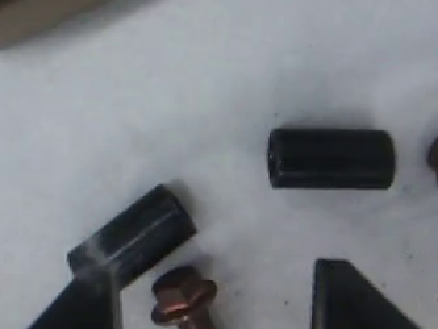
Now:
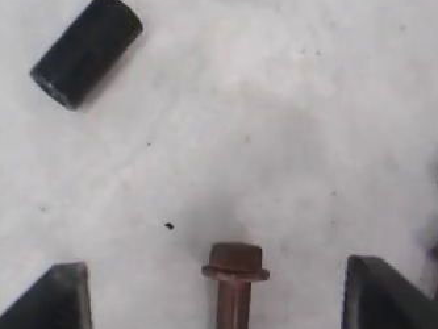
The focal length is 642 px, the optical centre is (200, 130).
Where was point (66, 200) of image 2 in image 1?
out of view
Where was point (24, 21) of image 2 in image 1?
[79, 184]
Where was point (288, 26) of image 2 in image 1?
[358, 247]
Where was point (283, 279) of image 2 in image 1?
out of view
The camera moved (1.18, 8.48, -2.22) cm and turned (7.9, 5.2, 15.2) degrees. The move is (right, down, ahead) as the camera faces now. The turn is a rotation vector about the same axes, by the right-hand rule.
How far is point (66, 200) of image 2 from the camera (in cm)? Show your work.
In image 1: out of view, so can't triangulate
Estimated depth ≈ 19.5 cm
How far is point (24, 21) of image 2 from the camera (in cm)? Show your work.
In image 1: (79, 184)
Lens distortion: small
With the camera's turn undone = (79, 184) rotated by (-7.9, -5.2, -15.2) degrees = (46, 315)
Disparity in y = 315 - 21 = 294 px
Pixels from centre = 315 - 130 = 185 px
Depth = (focal length × move down - pixels from centre × move ahead) / disparity = (642 × 8.48 - 185 × (-2.22)) / 294 = (5444.16 - (-410.7)) / 294 = 5854.86 / 294 = 19.9 cm
